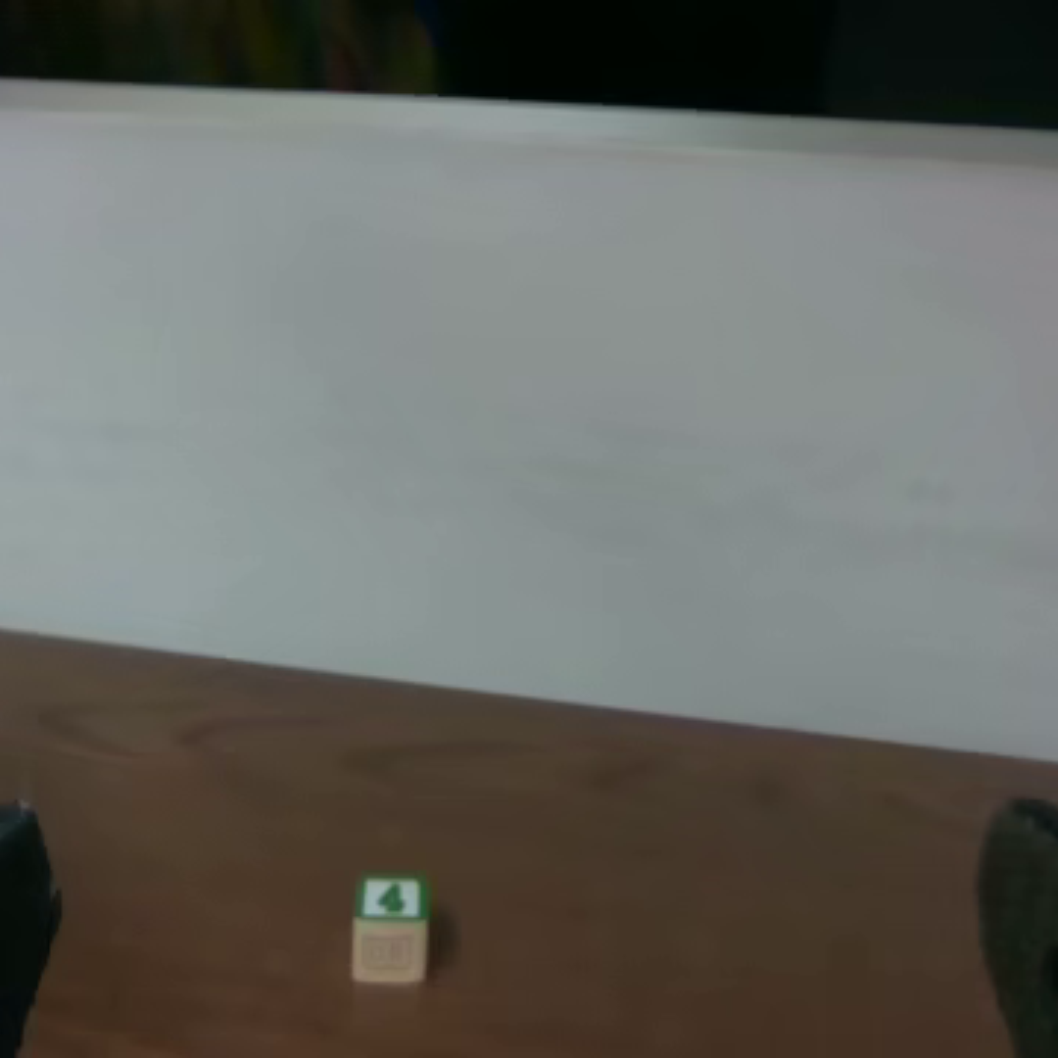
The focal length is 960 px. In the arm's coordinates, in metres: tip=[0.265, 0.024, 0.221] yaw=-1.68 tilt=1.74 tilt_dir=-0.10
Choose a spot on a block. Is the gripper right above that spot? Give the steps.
Block: pixel (395, 894)
Where the gripper would land: below the picture
Gap right in the picture ≈ -0.038 m
Gap up in the picture ≈ 0.259 m
Picture right, in the arm's axes = (cos(yaw), sin(yaw)) = (cos(-1.68), sin(-1.68)) = (-0.109, -0.994)
Picture up, in the arm's axes = (-sin(yaw), cos(yaw)) = (0.994, -0.109)
Move = gap right × picture right + gap up × picture up = -0.038 × (-0.109, -0.994) + 0.259 × (0.994, -0.109) = (0.262, 0.010) m
New position = tip + move = (0.265, 0.024) + (0.262, 0.010) = (0.527, 0.034) m
Length of the move = √(0.262² + 0.010²) = 0.262 m
Lined up (within 0.02 m)? 0.262 ≥ 0.02, so no
